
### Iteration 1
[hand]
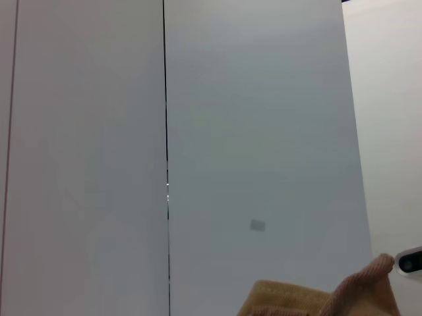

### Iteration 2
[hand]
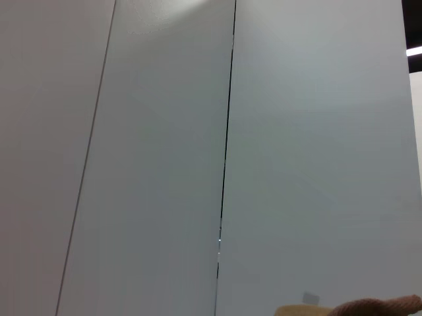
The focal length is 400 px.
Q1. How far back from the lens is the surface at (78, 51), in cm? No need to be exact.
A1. roughly 57 cm

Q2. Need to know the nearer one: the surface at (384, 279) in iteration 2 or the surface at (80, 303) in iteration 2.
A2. the surface at (80, 303) in iteration 2

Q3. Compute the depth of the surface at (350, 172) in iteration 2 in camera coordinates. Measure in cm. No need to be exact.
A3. roughly 79 cm

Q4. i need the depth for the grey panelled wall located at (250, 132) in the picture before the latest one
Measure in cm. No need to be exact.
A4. roughly 82 cm

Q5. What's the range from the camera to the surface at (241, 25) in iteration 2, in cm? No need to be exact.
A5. roughly 101 cm

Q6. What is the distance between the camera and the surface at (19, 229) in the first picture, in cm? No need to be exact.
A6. roughly 53 cm

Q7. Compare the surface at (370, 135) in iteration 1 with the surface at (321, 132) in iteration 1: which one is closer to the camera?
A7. the surface at (321, 132) in iteration 1

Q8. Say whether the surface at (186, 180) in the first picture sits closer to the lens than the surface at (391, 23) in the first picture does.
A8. yep

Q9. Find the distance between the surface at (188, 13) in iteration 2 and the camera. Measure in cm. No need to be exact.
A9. roughly 83 cm

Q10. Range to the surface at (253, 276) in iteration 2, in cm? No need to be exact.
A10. roughly 81 cm

